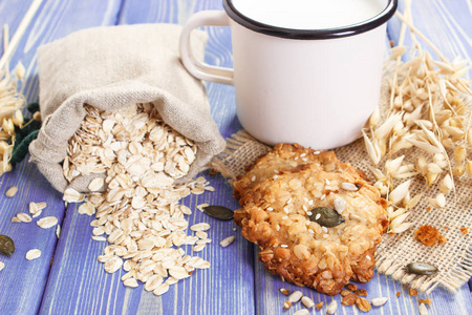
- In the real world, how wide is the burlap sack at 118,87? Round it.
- I'd estimate 3 inches.
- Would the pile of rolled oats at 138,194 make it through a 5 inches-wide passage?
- yep
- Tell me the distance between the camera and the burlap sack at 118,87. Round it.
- 15 inches or so.
